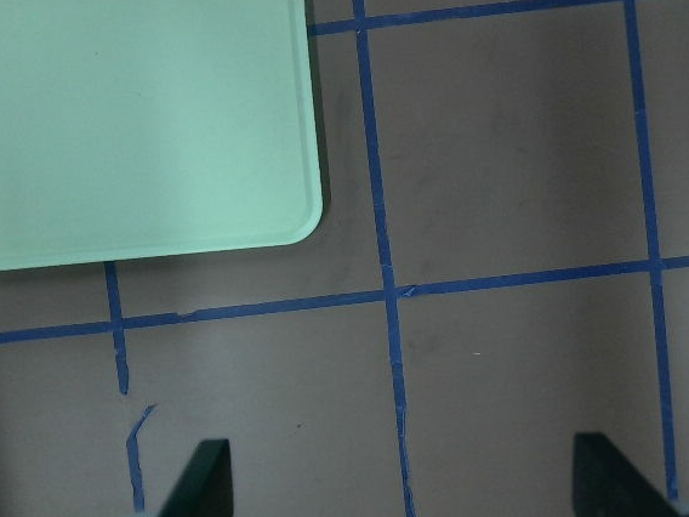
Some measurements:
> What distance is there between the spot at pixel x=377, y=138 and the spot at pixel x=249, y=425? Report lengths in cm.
28.2 cm
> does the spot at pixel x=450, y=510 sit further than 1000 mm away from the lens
Nope
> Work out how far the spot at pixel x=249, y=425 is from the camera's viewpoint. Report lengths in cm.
51.5 cm
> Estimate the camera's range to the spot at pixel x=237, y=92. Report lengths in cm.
49.2 cm
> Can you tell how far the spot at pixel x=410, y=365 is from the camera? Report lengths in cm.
50.8 cm
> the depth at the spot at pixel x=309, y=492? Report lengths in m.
0.519 m
